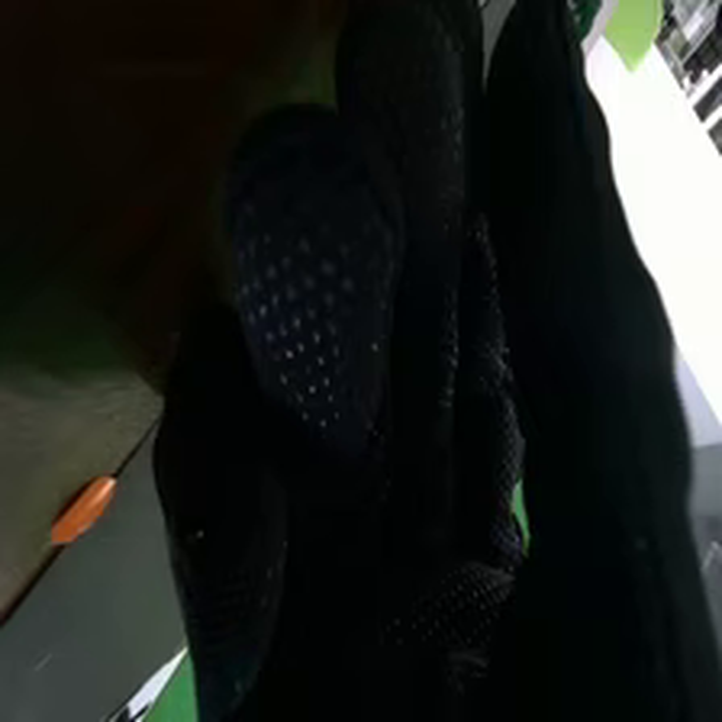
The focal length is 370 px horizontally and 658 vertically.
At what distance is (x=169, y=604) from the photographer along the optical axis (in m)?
0.25
